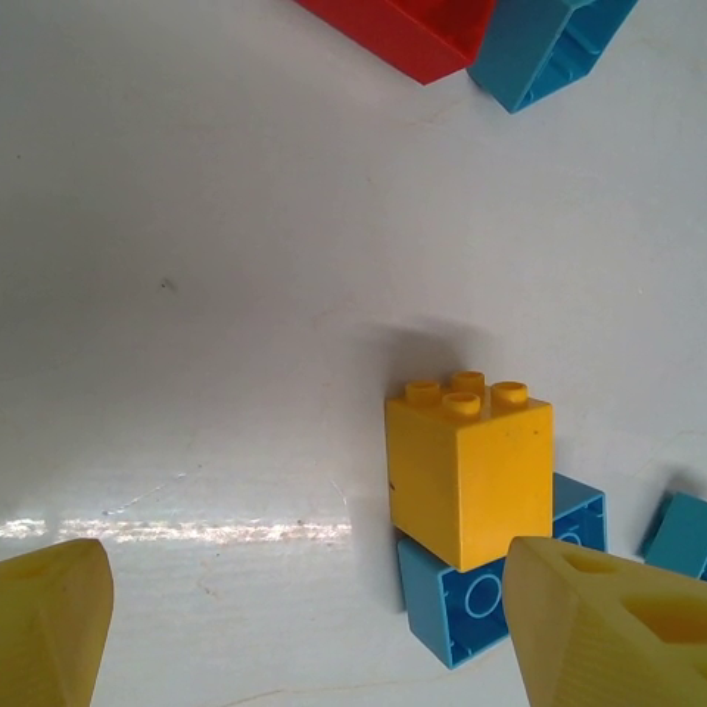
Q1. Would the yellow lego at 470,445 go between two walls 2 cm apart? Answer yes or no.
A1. no

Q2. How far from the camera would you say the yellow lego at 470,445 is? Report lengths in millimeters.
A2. Its depth is about 139 mm.

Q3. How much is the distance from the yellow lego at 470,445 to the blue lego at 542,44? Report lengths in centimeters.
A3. They're about 9.7 cm apart.

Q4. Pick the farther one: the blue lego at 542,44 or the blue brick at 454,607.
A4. The blue brick sits farther back.

